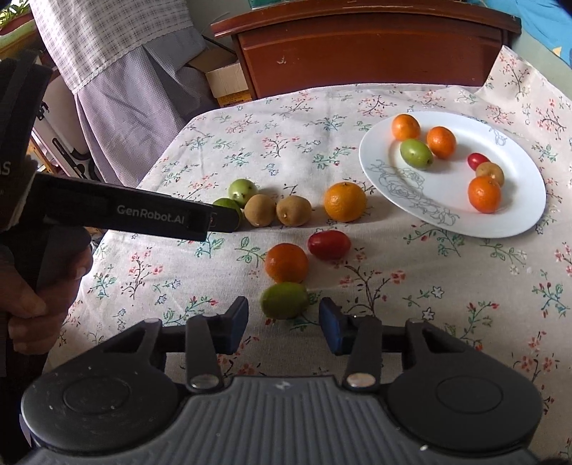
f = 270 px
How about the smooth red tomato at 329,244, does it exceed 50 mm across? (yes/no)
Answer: No.
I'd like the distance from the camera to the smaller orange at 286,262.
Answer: It's roughly 17.5 cm from the lens.
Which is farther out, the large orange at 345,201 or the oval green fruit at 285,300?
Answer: It would be the large orange.
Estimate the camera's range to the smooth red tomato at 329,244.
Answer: About 18.6 cm.
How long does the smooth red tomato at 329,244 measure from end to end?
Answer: Around 3.2 cm long.
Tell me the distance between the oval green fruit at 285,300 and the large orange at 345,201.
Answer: About 8.9 cm apart.
